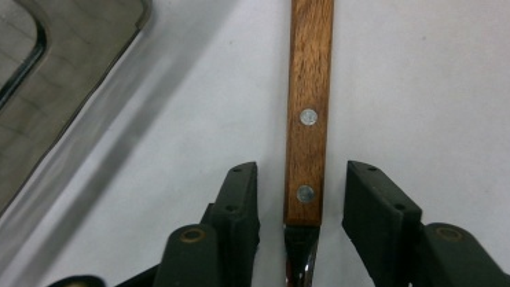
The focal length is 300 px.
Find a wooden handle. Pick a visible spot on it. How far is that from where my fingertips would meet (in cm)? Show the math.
Where the fingertips would meet: pixel (302, 185), depth: about 11.4 cm
Wooden handle: pixel (311, 37), depth: about 10.9 cm
Ahead = object depth - fingertip depth = 10.9 - 11.4 = -0.5 cm
Right of the fingertips: about 0.3 cm
Down from the fingertips: about -5.4 cm
Distance = sqrt(ahead^2 + right^2 + down^2) = sqrt((-0.5)^2 + 0.3^2 + (-5.4)^2) = 5.4 cm
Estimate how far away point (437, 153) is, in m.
0.117
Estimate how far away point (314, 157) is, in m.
0.104
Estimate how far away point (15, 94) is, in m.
0.083
